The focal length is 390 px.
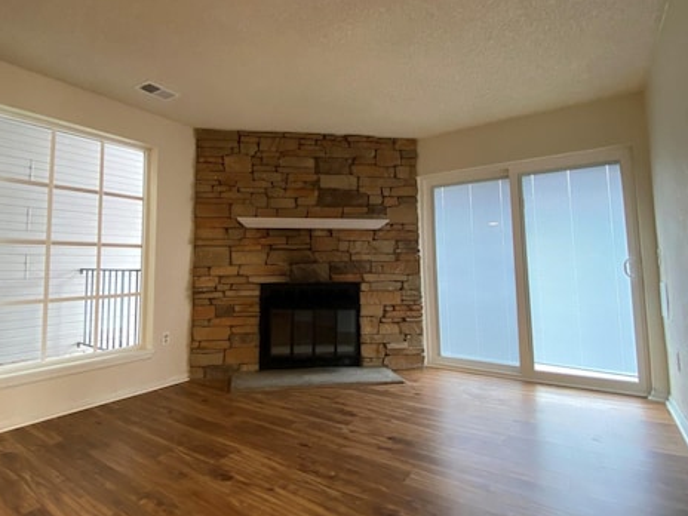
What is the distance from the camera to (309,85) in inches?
114

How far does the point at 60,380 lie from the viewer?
269 centimetres

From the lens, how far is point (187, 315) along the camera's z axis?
12.0 ft

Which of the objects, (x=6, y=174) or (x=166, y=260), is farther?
(x=166, y=260)

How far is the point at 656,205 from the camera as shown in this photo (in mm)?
3128

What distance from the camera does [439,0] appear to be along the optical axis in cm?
199

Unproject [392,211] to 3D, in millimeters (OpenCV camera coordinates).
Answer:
(490, -522, 4202)

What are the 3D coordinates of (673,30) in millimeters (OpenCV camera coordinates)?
(1689, -1190, 2100)

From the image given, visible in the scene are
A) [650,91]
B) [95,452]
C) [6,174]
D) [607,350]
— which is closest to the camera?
[95,452]

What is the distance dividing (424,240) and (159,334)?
2.84m

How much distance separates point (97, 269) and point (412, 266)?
3021 millimetres

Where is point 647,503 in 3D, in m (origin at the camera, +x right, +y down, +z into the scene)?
(1.30, 1.05, 1.90)

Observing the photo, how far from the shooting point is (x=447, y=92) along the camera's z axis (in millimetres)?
3141

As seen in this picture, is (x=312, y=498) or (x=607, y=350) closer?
(x=312, y=498)

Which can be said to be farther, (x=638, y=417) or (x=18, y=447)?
(x=638, y=417)

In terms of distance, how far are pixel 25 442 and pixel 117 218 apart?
1.78 meters

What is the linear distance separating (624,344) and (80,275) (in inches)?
178

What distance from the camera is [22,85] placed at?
2.45 meters

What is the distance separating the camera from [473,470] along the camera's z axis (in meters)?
2.11

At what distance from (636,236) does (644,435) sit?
1555 millimetres

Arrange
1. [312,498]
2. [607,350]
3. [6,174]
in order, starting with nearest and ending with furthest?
1. [312,498]
2. [6,174]
3. [607,350]

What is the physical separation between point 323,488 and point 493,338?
265cm

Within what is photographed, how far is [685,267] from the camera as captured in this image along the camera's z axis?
2.31 meters
